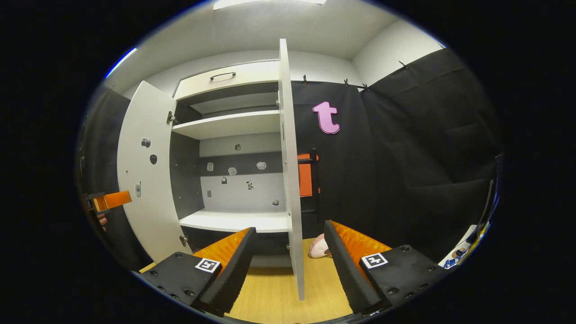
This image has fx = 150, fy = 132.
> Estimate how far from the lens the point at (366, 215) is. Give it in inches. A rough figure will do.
18 inches
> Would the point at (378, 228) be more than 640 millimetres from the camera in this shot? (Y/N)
N
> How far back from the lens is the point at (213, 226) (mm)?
240 millimetres
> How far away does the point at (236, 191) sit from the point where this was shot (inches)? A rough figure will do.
15 inches
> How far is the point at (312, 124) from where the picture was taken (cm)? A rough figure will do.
46 centimetres
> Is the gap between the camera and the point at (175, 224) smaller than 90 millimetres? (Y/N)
N
